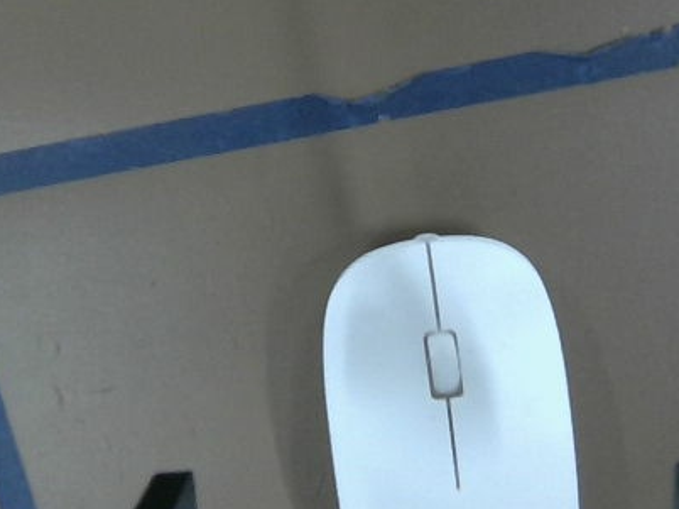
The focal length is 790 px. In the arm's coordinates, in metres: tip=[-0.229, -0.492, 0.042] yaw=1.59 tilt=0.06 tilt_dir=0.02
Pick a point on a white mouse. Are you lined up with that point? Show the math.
White mouse: pixel (445, 374)
Spot straight below the gripper: (422, 429)
Offset right in the image ≈ 0.005 m
Offset up in the image ≈ 0.014 m
Image right, in the arm's axes = (cos(yaw), sin(yaw)) = (cos(1.59), sin(1.59)) = (-0.019, 1.000)
Image up, in the arm's axes = (-sin(yaw), cos(yaw)) = (-1.000, -0.019)
Move = offset right · image right + offset up · image up = 0.005 · (-0.019, 1.000) + 0.014 · (-1.000, -0.019) = (-0.014, 0.005) m
Goal = tip + move = (-0.229, -0.492) + (-0.014, 0.005) = (-0.243, -0.487) m
Distance to move = √((-0.014)² + 0.005²) = 0.015 m
Lined up (within 0.02 m)? 0.015 < 0.02, so yes
